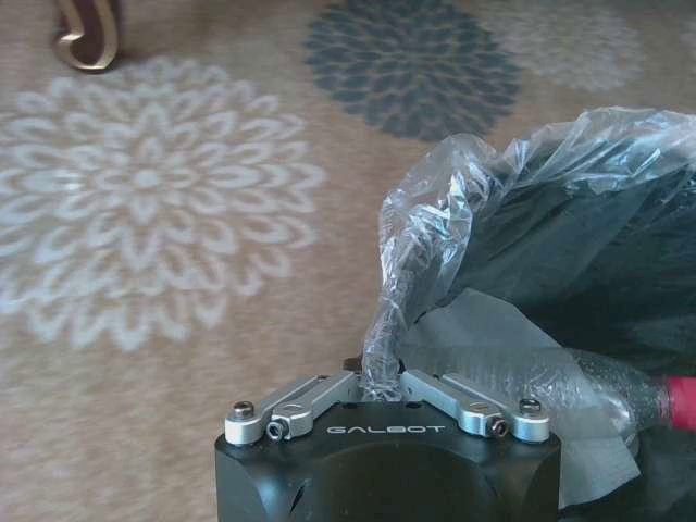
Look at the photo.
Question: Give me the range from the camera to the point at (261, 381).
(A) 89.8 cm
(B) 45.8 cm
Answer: B

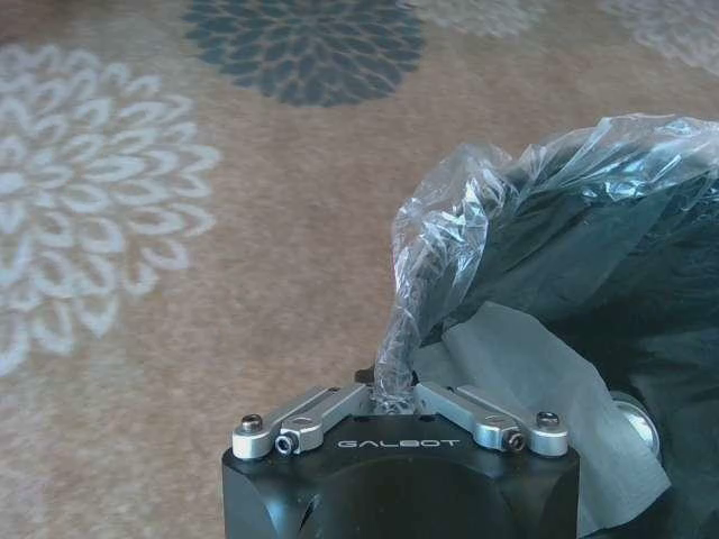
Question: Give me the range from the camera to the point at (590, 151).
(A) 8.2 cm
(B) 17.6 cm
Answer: B

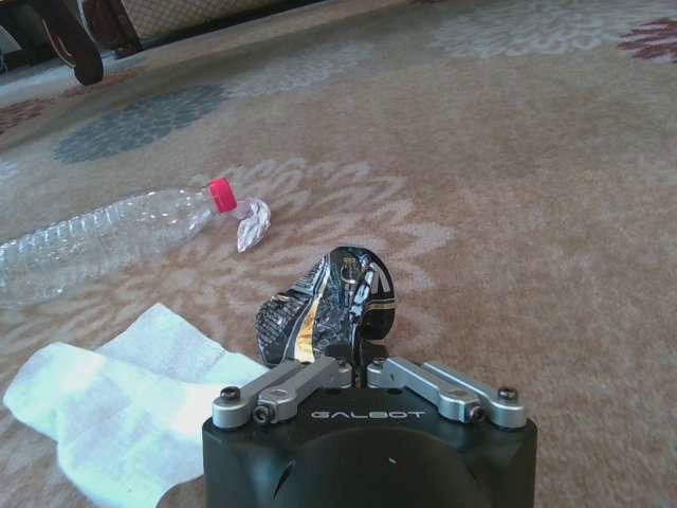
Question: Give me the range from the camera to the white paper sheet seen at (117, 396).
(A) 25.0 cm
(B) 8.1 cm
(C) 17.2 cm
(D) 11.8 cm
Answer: A

